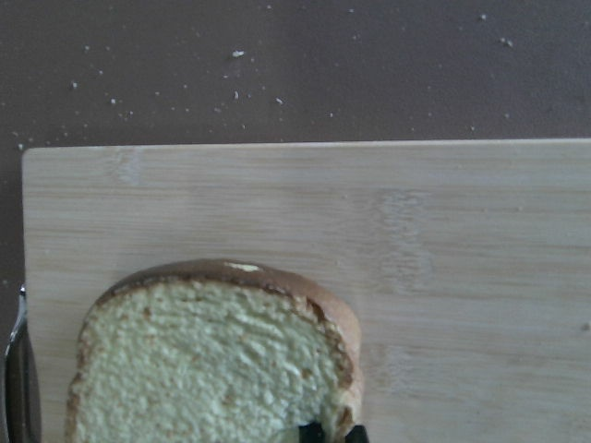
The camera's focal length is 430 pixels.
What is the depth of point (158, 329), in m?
0.153
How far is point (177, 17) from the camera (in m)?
0.184
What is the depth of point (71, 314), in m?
0.185
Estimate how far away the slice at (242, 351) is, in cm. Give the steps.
Real size ~ 10.4 cm
Opposite edges: (78, 351), (358, 351)
Size in the image = 358 - 78 = 280 px
Depth = focal length * real size / size in the image = 430 * 10.4 / 280 = 16.0 cm
